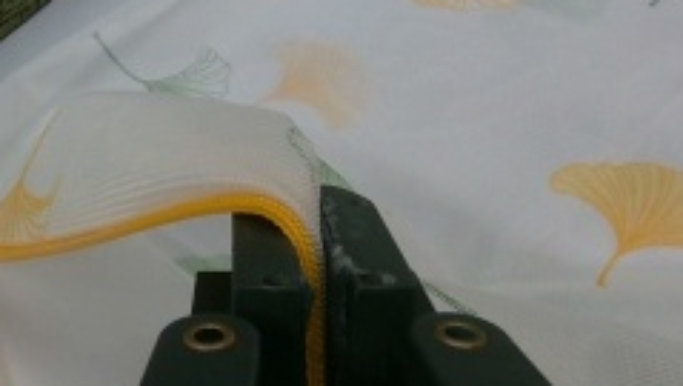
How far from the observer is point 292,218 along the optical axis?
97mm

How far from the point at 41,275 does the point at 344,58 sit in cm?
14.0

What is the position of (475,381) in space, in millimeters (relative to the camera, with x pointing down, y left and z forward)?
(20, -14, 66)

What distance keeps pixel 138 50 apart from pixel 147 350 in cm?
14.9

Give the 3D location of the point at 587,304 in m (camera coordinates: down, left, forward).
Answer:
(0.030, -0.066, 0.177)

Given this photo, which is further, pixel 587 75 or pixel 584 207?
pixel 587 75

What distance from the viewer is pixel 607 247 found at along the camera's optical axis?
0.612 ft

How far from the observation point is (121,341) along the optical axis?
7.23 inches

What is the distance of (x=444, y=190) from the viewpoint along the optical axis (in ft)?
0.675

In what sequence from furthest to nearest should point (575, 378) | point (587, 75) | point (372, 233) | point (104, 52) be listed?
point (104, 52) > point (587, 75) > point (575, 378) > point (372, 233)

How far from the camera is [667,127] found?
208 mm

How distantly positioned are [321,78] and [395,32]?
0.117ft

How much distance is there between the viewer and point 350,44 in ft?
0.834

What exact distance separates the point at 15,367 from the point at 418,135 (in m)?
0.154

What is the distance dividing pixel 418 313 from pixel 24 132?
228 millimetres

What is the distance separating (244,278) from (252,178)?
0.031m

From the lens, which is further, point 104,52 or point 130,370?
point 104,52

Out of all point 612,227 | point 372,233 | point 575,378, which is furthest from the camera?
point 612,227

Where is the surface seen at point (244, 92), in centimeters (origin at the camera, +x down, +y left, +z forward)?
(-4.0, 3.9, 24.7)

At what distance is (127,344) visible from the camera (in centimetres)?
18.3

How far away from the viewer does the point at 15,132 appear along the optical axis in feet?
0.832

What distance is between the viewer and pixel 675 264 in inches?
7.12
